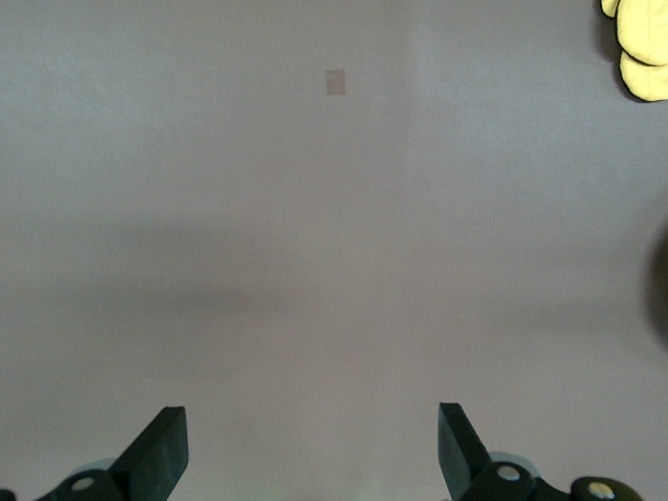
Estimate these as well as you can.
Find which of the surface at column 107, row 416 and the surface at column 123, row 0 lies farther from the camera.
the surface at column 107, row 416

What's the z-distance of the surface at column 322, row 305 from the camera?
0.589 metres

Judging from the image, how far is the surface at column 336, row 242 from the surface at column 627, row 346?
0.442 metres

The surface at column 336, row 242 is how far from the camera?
0.569 metres

